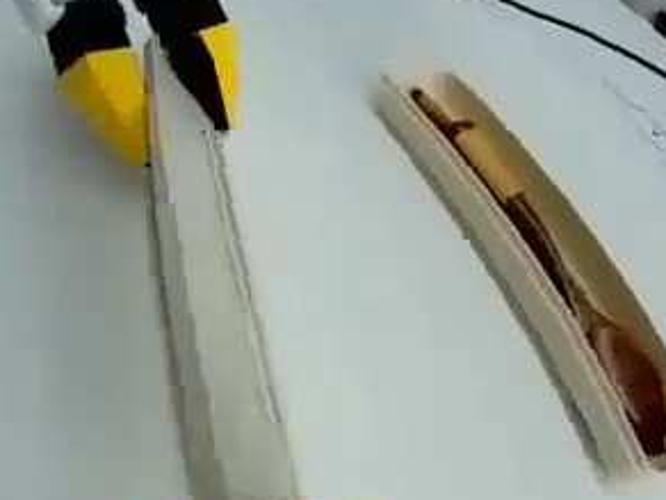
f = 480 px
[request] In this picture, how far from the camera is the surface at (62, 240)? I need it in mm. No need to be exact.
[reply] The depth is 173 mm.
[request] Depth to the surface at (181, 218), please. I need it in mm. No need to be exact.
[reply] That's 159 mm.
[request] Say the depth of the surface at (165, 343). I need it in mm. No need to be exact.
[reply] Its depth is about 155 mm.
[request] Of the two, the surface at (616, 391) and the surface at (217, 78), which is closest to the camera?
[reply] The surface at (616, 391) is in front.
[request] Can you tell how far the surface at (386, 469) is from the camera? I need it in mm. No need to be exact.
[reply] It's roughly 145 mm from the lens.
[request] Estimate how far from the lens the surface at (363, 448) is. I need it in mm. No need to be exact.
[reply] 148 mm or so.
